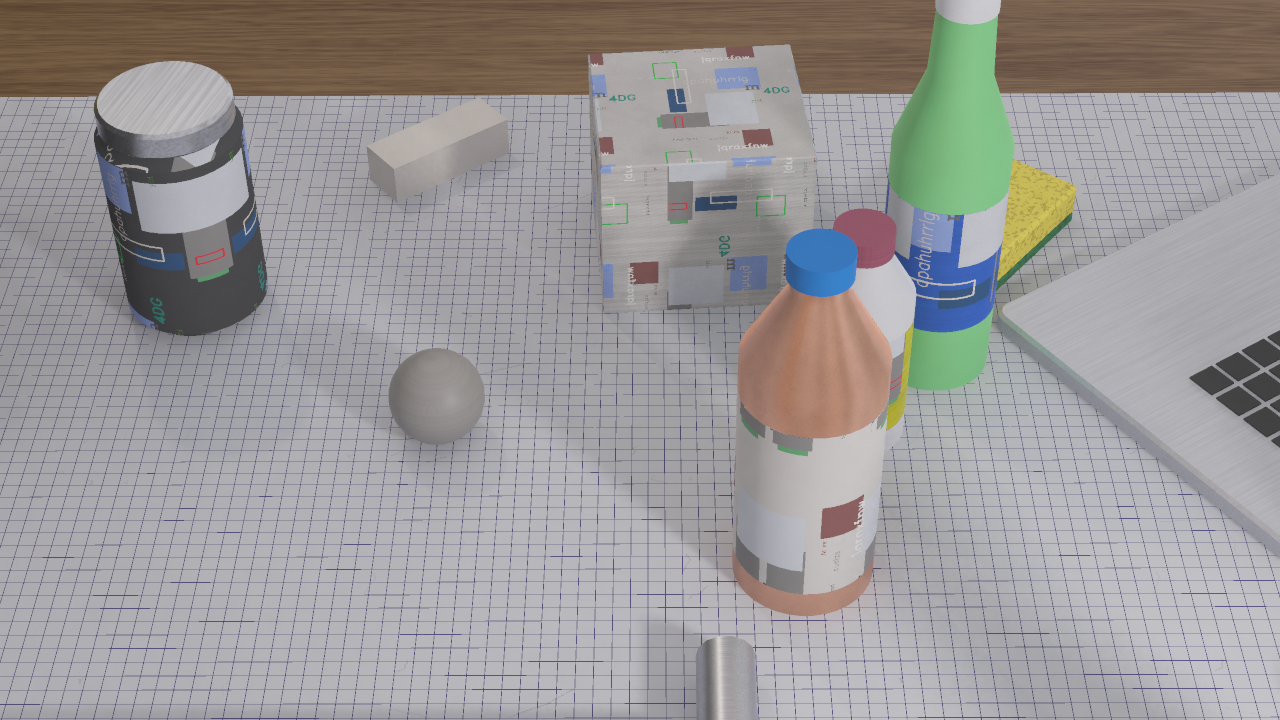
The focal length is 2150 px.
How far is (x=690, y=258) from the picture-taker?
1.149 meters

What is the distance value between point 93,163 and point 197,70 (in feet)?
0.634

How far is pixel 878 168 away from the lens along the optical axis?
126.9 cm

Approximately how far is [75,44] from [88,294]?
71.73 inches

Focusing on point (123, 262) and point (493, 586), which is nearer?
point (493, 586)

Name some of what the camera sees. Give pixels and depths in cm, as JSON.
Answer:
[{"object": "ball", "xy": [436, 396], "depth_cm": 106.1}]

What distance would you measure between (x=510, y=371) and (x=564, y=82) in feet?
5.689

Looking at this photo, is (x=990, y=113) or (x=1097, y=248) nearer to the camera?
(x=990, y=113)

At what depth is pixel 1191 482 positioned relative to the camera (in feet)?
3.490

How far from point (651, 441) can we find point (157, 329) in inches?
10.90

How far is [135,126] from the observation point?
107.6 centimetres

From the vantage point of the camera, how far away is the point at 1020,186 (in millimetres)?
1213

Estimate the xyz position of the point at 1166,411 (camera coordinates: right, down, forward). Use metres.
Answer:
(0.267, 0.026, 1.091)

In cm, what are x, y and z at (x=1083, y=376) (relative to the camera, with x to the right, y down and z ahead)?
(22.9, 0.9, 111.2)

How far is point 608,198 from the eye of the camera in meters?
1.119

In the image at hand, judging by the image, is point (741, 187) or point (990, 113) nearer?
point (990, 113)

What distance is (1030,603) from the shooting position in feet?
3.312

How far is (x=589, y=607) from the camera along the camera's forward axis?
3.312ft
